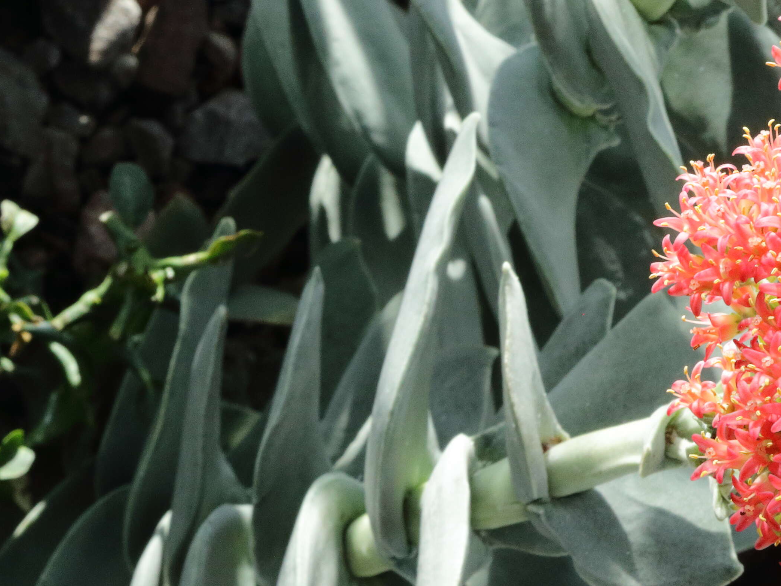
The thick fleshy leaf at pixel [414, 362] length?
A) 10.3 cm B) 5.1 cm C) 1.2 cm D) 2.5 cm
A
To pick up the flower stalk at pixel [560, 476], how wide is it across?
1.0 cm
Depth of the flower stalk at pixel [560, 476] from the viewer?
A) 13.5 cm B) 47.9 cm C) 25.4 cm D) 7.2 cm
B
